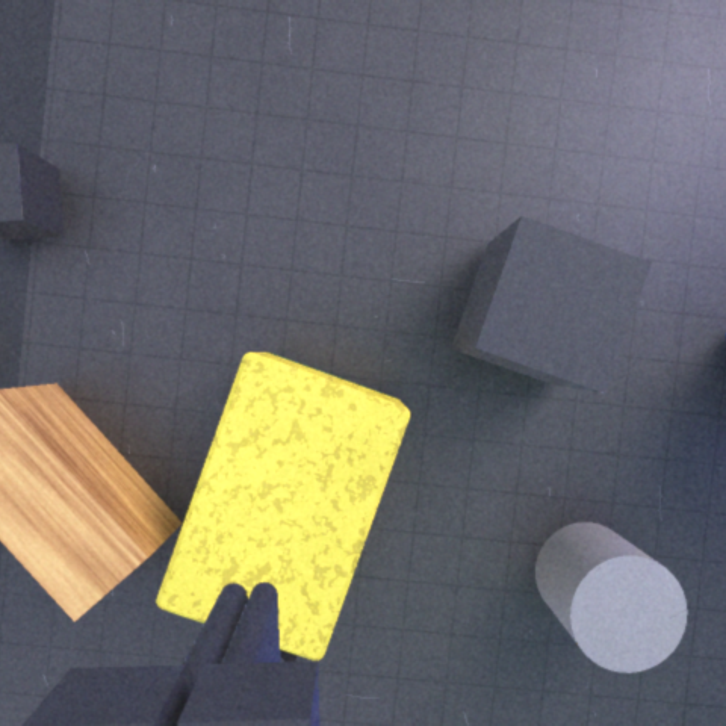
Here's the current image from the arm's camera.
Query: The block at pixel (53, 492) is the target. How far do I shift sideways and vertically to align (cm)? Digits only. Count right and down as positive.
Result: (-8.6, -0.3)
Query: In which direction and by how much should the end effector translate sideways to align with the cylinder (cm)? Digits only. Count right as positive.
Result: 11.3
Query: Point (112, 235): offset from the fingertips, in the hand frame (cm)? Digits only. Count right and down and forward as positive.
Result: (-8.2, -9.9, 12.5)
Query: After going 10 cm forward, am I still short of the sponge at pixel (286, 496)?
Result: Nope.
Query: How do I reposition the tool tip sideways and up or down so it's aimed at point (708, 121) (cm)? Digits only. Count right and down as positive.
Result: (17.2, -14.9)
